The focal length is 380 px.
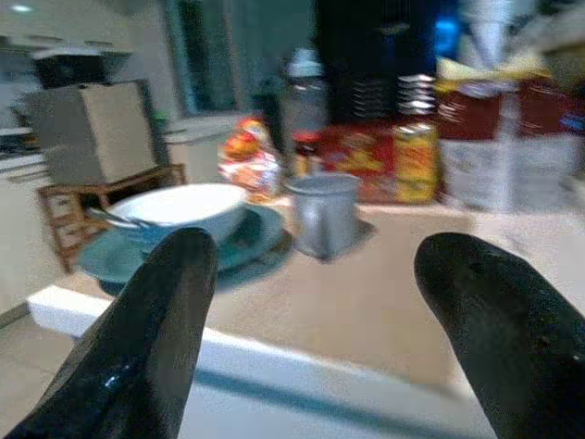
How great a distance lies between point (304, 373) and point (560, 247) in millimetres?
306

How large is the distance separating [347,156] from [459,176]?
0.535 ft

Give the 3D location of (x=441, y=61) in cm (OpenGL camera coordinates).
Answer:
(26.0, 27.6, -65.3)

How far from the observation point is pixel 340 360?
0.879 ft

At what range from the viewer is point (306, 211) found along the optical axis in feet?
1.334

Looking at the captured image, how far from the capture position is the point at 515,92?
46.6 cm

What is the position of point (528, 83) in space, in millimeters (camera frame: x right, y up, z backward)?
(294, 169, -465)

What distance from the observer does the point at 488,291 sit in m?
0.074

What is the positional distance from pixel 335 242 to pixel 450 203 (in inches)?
8.57

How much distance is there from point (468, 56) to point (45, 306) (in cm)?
75.9

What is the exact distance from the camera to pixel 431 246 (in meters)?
0.097

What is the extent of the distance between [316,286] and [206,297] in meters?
0.281

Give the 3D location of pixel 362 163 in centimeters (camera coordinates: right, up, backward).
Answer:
(10.7, 8.5, -57.3)

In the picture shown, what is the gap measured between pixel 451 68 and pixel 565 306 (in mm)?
676

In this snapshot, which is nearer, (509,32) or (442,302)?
(442,302)

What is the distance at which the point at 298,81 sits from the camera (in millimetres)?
687

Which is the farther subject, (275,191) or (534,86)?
(275,191)

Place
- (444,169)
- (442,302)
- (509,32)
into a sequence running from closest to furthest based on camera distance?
1. (442,302)
2. (444,169)
3. (509,32)

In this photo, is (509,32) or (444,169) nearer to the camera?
(444,169)

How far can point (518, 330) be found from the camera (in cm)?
6.6

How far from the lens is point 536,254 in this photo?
0.385 metres

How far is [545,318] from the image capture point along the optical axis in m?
0.063

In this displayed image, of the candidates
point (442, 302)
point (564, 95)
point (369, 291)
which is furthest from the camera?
point (564, 95)
